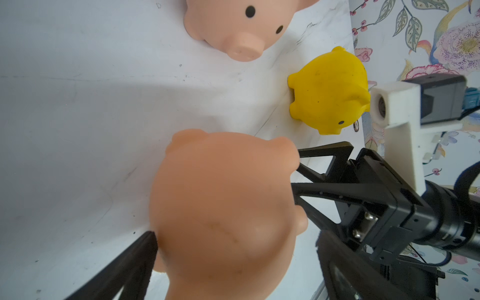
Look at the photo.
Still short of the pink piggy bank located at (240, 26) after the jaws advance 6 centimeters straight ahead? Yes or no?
yes

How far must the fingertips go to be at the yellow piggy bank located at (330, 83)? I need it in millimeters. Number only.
224

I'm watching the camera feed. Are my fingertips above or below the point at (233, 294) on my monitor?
above

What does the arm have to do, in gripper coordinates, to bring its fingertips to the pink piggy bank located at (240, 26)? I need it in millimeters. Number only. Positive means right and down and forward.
2, -107, 98

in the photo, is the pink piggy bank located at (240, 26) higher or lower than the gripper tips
higher

